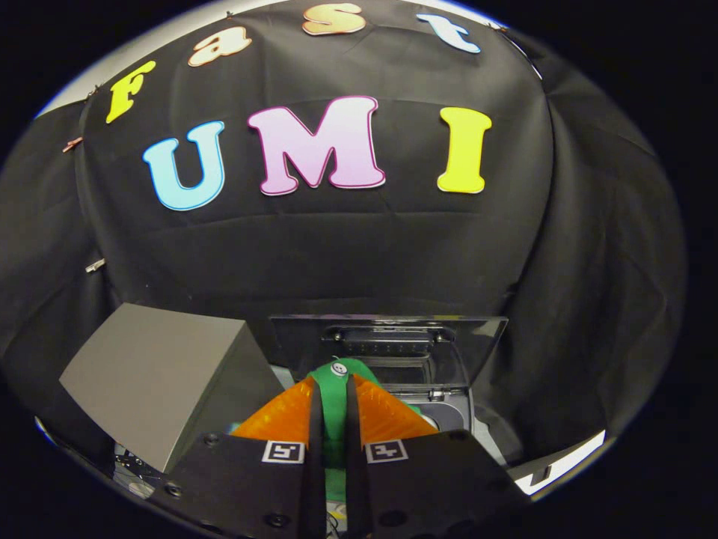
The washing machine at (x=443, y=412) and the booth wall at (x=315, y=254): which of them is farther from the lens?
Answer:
the booth wall
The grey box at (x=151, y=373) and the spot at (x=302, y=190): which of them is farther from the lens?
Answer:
the spot at (x=302, y=190)
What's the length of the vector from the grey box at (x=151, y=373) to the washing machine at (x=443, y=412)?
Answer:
55.5 centimeters
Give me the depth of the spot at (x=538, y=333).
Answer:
77.4 centimeters
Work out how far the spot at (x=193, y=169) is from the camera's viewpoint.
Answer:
60.7 centimeters
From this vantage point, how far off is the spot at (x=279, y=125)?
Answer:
57.1 centimeters
